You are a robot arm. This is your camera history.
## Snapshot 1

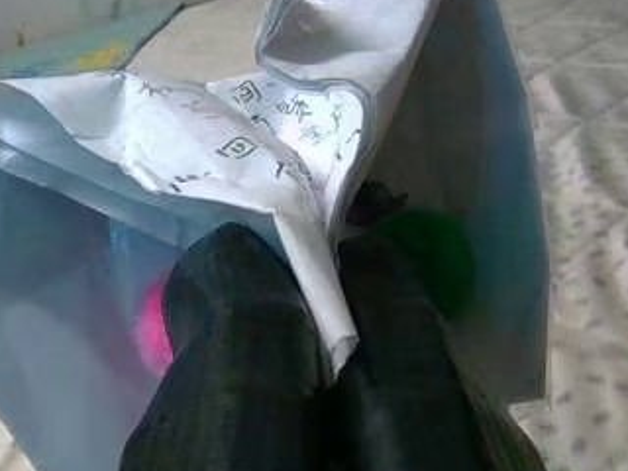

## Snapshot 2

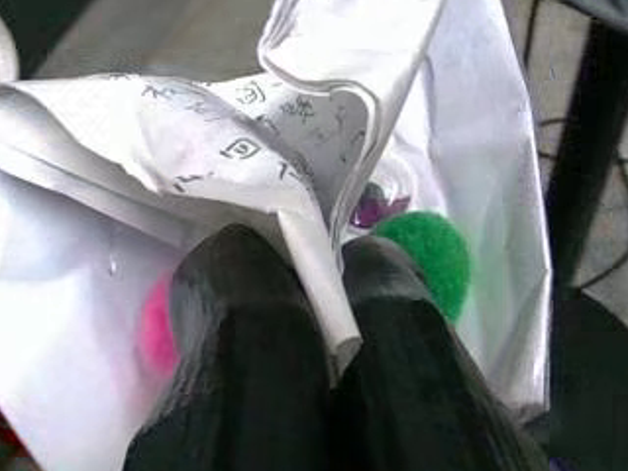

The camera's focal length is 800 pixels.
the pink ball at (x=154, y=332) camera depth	0.117 meters
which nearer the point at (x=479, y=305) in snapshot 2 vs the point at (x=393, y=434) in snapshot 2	the point at (x=393, y=434) in snapshot 2
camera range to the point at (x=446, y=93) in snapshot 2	0.137 meters
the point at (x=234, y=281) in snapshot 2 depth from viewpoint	0.075 meters
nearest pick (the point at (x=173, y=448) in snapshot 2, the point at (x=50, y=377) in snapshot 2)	the point at (x=173, y=448) in snapshot 2
